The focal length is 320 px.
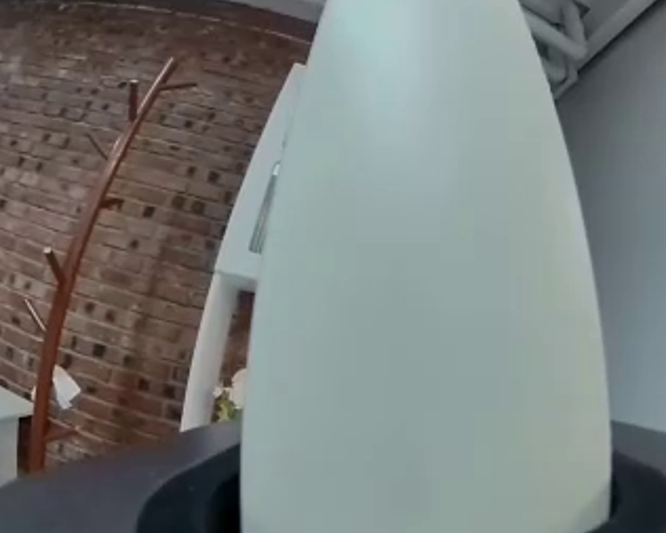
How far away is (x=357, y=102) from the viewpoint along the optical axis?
8.8cm

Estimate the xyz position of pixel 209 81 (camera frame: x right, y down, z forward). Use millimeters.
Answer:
(-532, -737, 1195)

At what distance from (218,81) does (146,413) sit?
1.228 m

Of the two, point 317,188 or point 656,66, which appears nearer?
point 317,188

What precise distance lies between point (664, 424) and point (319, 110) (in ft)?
4.196

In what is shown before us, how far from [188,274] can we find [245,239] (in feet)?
1.319

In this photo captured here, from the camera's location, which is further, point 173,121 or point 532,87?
point 173,121

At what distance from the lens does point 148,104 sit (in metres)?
0.709

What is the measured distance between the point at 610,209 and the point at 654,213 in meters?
0.218

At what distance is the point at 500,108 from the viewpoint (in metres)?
0.080

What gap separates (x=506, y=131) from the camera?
7.7 centimetres

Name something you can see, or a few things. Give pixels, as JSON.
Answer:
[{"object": "board", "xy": [428, 295]}]

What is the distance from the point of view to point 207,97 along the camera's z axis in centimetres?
117.8

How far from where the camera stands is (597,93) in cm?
111.5

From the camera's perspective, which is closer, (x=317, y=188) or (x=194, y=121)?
(x=317, y=188)

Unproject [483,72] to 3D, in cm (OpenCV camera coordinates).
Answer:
(4.6, -6.3, 8.3)

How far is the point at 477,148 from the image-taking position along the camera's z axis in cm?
7.7

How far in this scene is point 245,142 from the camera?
1157mm
